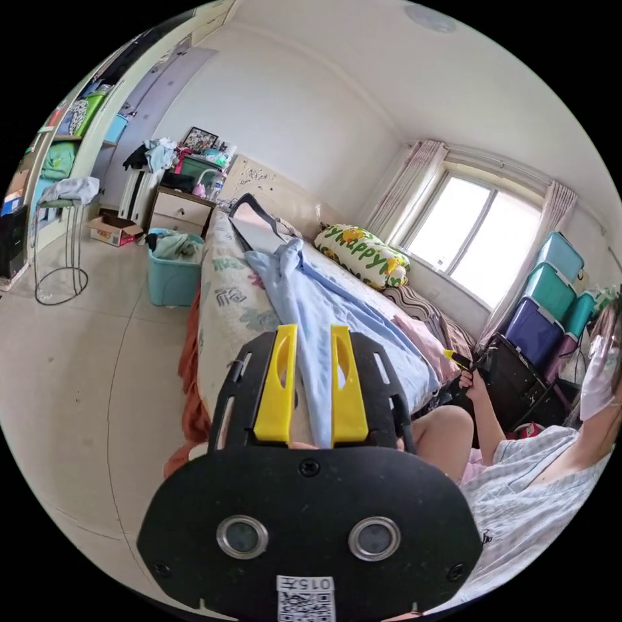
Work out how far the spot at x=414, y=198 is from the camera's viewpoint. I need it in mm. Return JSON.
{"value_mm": 1939}
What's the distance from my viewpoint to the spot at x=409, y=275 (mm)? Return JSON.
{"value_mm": 1928}
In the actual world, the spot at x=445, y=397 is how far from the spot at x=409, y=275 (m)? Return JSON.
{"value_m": 1.518}
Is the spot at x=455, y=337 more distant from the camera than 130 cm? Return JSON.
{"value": false}
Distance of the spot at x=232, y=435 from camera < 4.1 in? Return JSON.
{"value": true}
